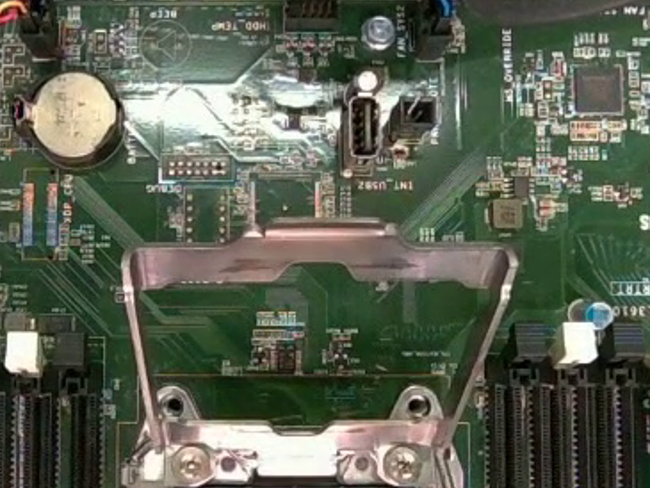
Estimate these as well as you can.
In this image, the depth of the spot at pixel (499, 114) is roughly 17.4 cm.
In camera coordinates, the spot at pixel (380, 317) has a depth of 16.4 cm.
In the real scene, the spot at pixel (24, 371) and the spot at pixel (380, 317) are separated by 7.9 cm, point to point.
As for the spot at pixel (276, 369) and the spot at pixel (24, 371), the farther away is the spot at pixel (276, 369).
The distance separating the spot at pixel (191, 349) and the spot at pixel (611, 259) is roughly 10.0 cm.
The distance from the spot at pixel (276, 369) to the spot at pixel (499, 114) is 8.0 cm.
